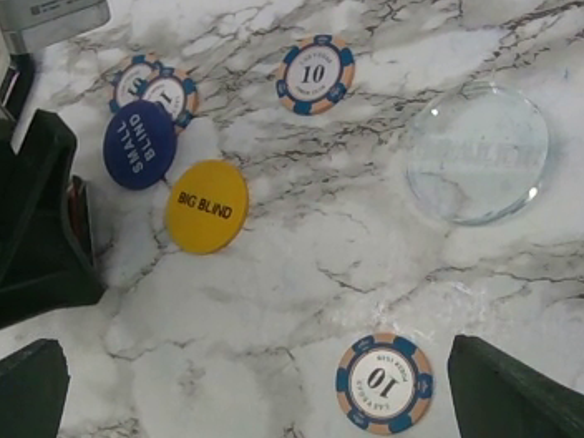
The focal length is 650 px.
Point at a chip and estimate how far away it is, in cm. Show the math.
Pixel: (384, 382)
Edge pixels: (384, 334), (384, 435)
Apparent size = 435 - 334 = 101 px
Physical size ~ 4.0 cm
Distance from the camera = focal length * physical size / apparent size = 650 * 4.0 / 101 = 25.7 cm
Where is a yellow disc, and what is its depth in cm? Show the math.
Pixel: (209, 194)
Edge pixels: (207, 161), (207, 253)
Apparent size = 253 - 161 = 92 px
Physical size ~ 4.7 cm
Distance from the camera = focal length * physical size / apparent size = 650 * 4.7 / 92 = 33.2 cm
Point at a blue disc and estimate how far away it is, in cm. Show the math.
Pixel: (140, 136)
Edge pixels: (129, 188), (150, 103)
Apparent size = sqrt((150 - 129)**2 + (188 - 103)**2) = 88 px
Physical size ~ 4.7 cm
Distance from the camera = focal length * physical size / apparent size = 650 * 4.7 / 88 = 34.7 cm
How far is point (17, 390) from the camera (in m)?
0.12
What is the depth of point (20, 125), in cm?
41.3
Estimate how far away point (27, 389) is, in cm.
12.8
